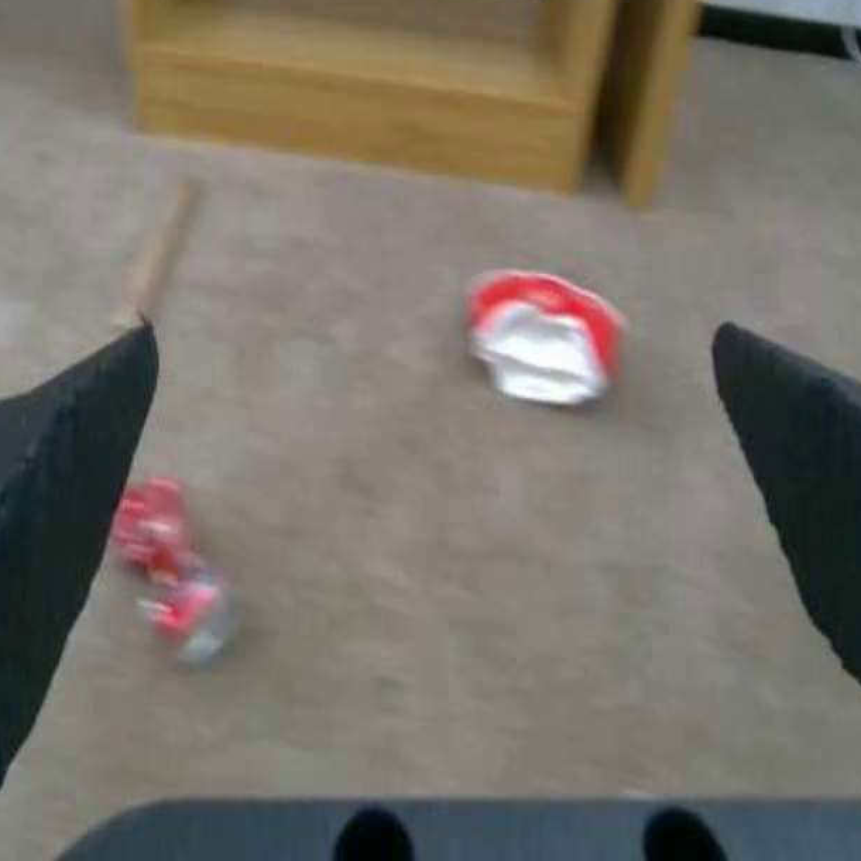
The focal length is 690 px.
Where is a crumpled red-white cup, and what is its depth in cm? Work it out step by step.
Position in the image: (545, 340)
Edge pixels: (469, 327), (620, 350)
Size in pixels = √((620 - 469)² + (350 - 327)²) = 153 px
Real size ≈ 14.5 cm
Depth = focal length · real size / size in pixels = 690 · 14.5 / 153 = 65.4 cm
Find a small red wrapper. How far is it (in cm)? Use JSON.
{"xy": [164, 558], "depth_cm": 48.2}
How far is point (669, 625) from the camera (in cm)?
50.1
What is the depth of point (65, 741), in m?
0.41
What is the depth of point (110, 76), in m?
1.03
